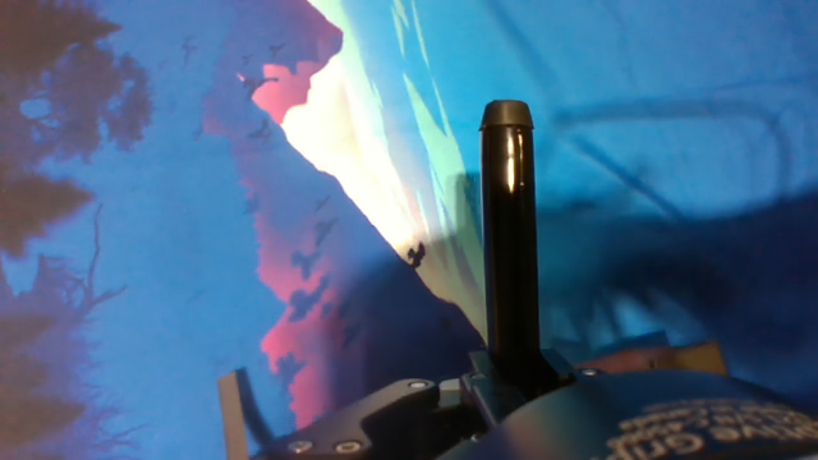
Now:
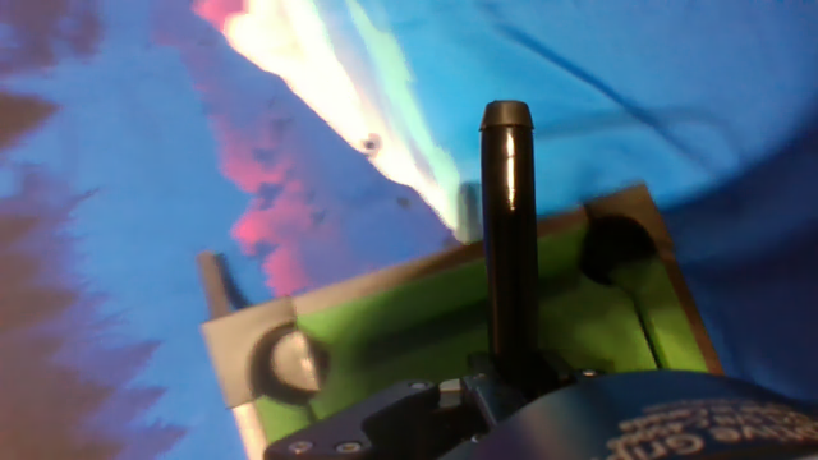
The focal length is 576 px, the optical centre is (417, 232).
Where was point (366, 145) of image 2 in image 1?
[409, 253]
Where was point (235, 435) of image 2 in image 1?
out of view
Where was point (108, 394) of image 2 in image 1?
out of view
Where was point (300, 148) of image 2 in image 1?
[341, 255]
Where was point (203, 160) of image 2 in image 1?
[236, 262]
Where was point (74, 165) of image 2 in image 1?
[97, 260]
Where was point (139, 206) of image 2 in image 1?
[163, 310]
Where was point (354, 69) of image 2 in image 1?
[406, 170]
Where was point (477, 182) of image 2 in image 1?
hidden
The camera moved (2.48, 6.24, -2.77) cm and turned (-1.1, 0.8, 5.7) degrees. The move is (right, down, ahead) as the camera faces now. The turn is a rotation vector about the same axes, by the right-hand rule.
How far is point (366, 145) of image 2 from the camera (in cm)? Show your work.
In image 1: (409, 253)
Lens distortion: small
Without the rotation = (409, 253) rotated by (1.1, -0.8, -5.7) degrees = (403, 243)
Shift in y = 243 - 145 = 98 px
Pixels from centre = 243 - 232 = 11 px
Depth = (focal length * move down - pixels from centre * move ahead) / shift = (576 * 6.24 - 11 * (-2.77)) / 98 = (3594.24 - (-30.47)) / 98 = 3624.71 / 98 = 37.0 cm
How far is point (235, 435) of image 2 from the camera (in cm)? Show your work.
In image 1: out of view, so can't triangulate
Depth ≈ 31.1 cm
